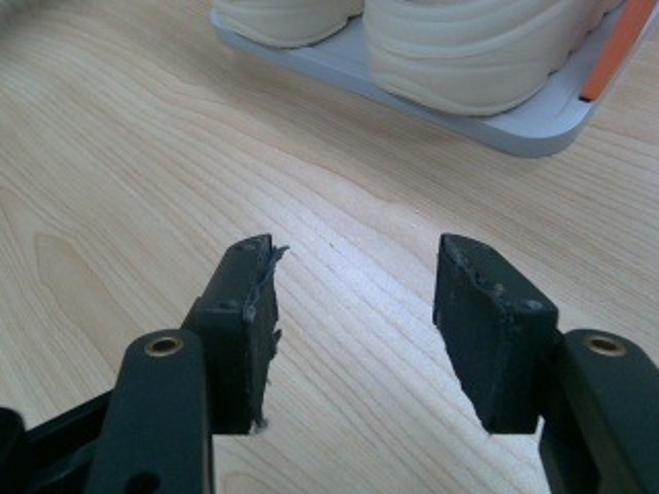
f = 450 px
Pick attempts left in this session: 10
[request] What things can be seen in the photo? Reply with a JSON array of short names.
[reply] ["black gripper fingers", "light wood-grain surface", "grey base with rounded corner", "cream ridged objects", "orange strip"]
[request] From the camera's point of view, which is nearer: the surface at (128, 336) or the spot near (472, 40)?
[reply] The spot near (472, 40).
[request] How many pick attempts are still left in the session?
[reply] There are 10 pick attempts left.
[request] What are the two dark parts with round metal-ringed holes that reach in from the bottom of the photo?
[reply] Gripper fingers
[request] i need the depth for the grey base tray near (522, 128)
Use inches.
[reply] 7.8 in.
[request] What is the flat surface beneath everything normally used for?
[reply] Putting things on
